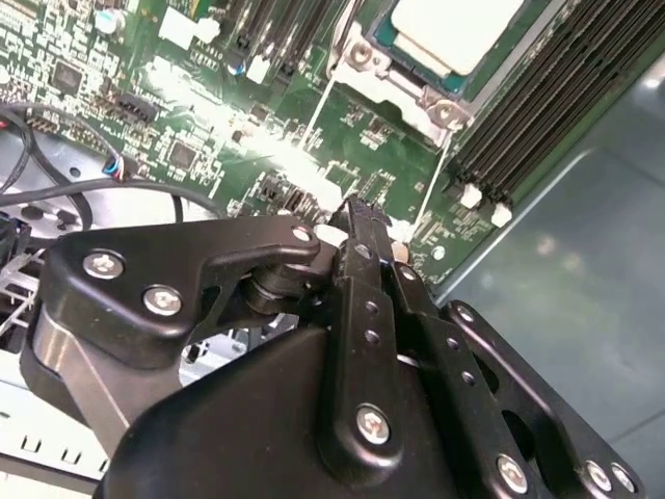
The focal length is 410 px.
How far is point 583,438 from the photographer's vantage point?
0.088 meters

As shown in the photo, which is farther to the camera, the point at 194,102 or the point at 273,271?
the point at 194,102

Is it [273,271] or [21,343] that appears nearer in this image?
[273,271]

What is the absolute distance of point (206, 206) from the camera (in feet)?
0.679

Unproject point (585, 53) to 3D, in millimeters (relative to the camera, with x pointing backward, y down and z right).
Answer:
(-179, -85, 112)

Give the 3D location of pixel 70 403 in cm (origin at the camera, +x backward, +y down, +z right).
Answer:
(-7.4, 2.8, -4.7)

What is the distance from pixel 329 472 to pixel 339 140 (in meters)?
0.166

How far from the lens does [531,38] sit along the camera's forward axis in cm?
17.6

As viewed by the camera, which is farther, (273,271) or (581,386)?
(581,386)

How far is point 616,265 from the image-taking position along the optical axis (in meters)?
0.157

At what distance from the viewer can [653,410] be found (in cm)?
12.3

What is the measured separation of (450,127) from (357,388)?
156 millimetres

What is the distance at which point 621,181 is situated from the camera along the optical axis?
0.565ft

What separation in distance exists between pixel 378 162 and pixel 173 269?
0.148 meters

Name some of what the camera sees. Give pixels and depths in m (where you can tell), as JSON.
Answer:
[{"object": "thin wire lever", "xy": [436, 177]}, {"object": "cpu", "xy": [454, 29], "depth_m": 0.167}, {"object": "cover", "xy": [361, 57], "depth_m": 0.174}, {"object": "board", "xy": [209, 115], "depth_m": 0.195}]

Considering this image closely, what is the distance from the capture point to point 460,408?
0.244ft

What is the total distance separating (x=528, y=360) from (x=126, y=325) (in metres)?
0.162

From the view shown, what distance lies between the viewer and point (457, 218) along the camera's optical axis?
0.741 ft
